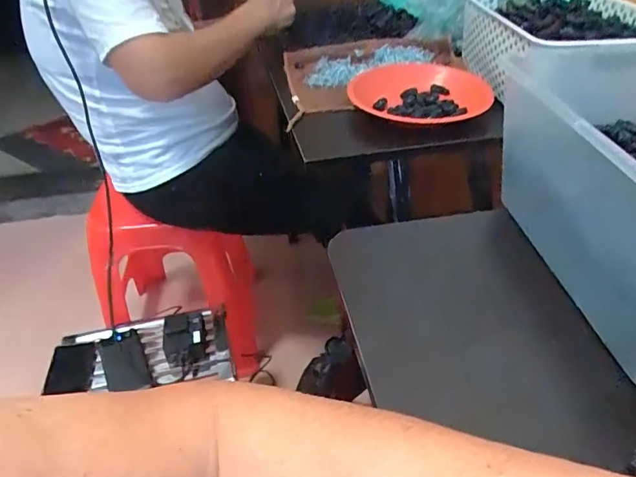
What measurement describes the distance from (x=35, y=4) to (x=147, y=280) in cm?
101.0

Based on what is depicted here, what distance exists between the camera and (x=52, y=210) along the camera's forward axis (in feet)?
5.723

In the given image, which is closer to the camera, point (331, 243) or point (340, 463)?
point (340, 463)

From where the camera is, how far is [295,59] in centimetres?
89.7

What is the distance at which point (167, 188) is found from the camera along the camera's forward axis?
91.7cm

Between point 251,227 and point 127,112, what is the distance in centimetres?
33.4

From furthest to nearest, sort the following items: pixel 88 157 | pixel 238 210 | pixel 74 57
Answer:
1. pixel 88 157
2. pixel 238 210
3. pixel 74 57

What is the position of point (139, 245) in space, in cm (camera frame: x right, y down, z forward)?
(-37.9, 1.4, 102.2)

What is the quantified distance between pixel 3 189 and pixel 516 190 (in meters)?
1.878

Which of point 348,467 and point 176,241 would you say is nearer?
point 348,467

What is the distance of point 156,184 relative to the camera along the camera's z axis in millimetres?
907

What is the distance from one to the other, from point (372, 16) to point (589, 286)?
36.75 inches

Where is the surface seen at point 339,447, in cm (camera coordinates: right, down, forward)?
(1.1, 10.7, 24.7)

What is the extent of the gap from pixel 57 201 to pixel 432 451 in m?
1.823

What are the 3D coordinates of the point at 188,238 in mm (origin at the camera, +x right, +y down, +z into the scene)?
(-280, -1, 1038)

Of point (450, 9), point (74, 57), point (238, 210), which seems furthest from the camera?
point (238, 210)

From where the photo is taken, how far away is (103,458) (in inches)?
8.37

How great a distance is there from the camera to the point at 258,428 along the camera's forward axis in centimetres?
25.8

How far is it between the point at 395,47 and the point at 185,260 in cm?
94.7

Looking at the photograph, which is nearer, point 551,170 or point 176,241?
point 551,170

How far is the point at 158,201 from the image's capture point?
940 mm

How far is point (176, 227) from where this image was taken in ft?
3.267

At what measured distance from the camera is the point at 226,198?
3.167 feet
